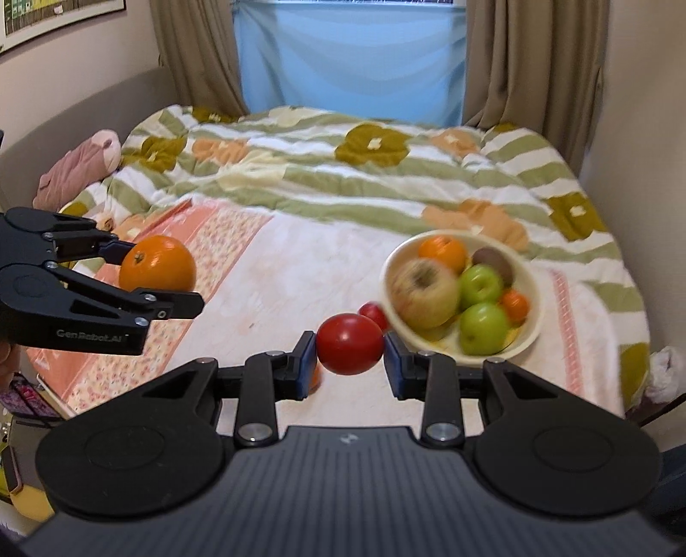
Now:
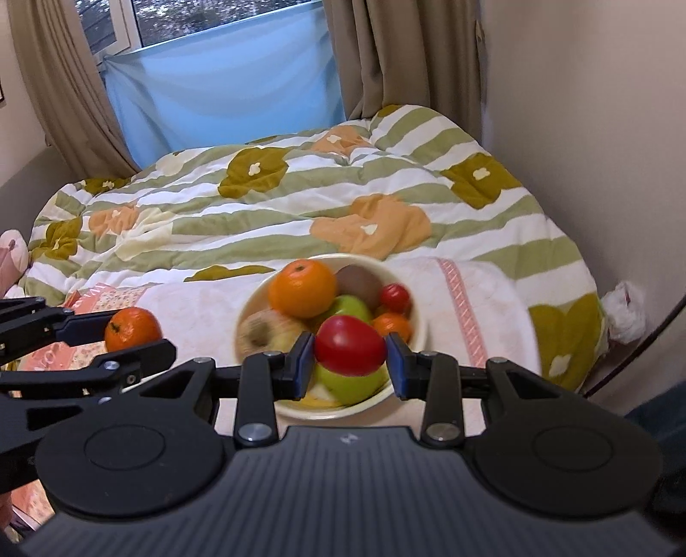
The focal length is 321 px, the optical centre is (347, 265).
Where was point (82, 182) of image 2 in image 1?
[189, 108]
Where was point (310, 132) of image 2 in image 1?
[426, 126]
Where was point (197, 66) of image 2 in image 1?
[331, 33]
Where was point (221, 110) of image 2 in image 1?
[344, 81]
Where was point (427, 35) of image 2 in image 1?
[554, 69]
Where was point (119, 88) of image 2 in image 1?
[247, 32]
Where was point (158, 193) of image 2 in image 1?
[271, 139]
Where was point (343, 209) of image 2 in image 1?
[453, 205]
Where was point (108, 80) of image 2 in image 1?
[237, 21]
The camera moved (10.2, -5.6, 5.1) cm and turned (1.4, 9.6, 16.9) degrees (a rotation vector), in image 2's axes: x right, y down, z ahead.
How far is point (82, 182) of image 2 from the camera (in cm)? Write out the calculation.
Match in image 1: (189, 108)
Lens distortion: too large to triangulate
Estimated depth ≈ 109.7 cm
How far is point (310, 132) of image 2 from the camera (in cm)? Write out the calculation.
Match in image 1: (426, 126)
Lens distortion: too large to triangulate
Estimated depth ≈ 124.9 cm
